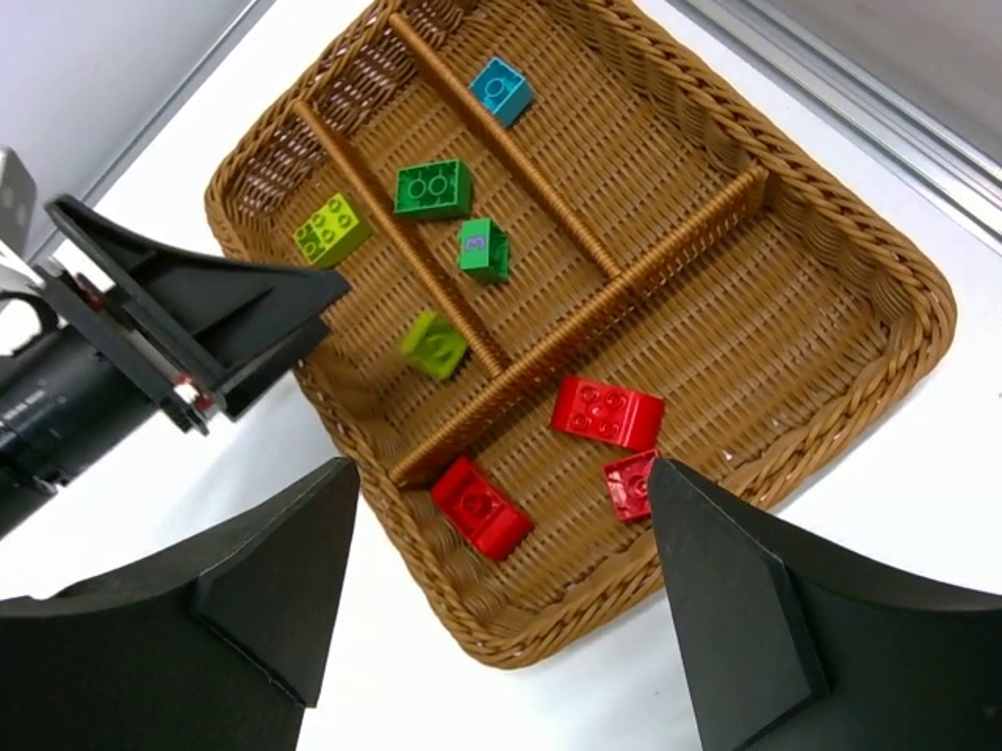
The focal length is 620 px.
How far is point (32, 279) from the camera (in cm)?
25.8
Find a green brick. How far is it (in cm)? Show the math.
Pixel: (432, 191)
Opposite edges: (432, 163), (432, 218)
Size in pixels = 218 − 163 = 55 px
Real size ≈ 3.8 cm
Depth = focal length × real size / size in pixels = 620 × 3.8 / 55 = 42.8 cm
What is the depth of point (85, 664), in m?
0.05
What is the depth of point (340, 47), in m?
0.42
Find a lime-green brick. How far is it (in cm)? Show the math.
Pixel: (335, 230)
Opposite edges: (306, 258), (356, 211)
Size in pixels = √((356 − 306)² + (258 − 211)²) = 69 px
Real size ≈ 4.8 cm
Depth = focal length × real size / size in pixels = 620 × 4.8 / 69 = 43.1 cm
